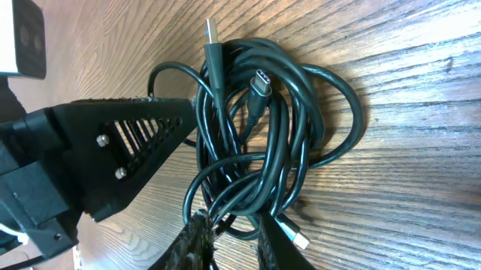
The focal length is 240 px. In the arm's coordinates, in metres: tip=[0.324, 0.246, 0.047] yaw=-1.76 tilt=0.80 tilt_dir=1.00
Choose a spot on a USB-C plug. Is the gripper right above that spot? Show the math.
USB-C plug: pixel (258, 81)
Where the gripper would land: (295, 193)
Offset right in the image: about -0.016 m
Offset up in the image: about 0.056 m
Image right, in the arm's axes = (cos(yaw), sin(yaw)) = (cos(-1.76), sin(-1.76)) = (-0.188, -0.982)
Image up, in the arm's axes = (-sin(yaw), cos(yaw)) = (0.982, -0.188)
Move = offset right * image right + offset up * image up = -0.016 * (-0.188, -0.982) + 0.056 * (0.982, -0.188) = (0.058, 0.005) m
New position = tip + move = (0.324, 0.246) + (0.058, 0.005) = (0.382, 0.251) m
Length of the move = sqrt(0.058^2 + 0.005^2) = 0.058 m
Lined up (within 0.02 m)? 0.058 >= 0.02, so no
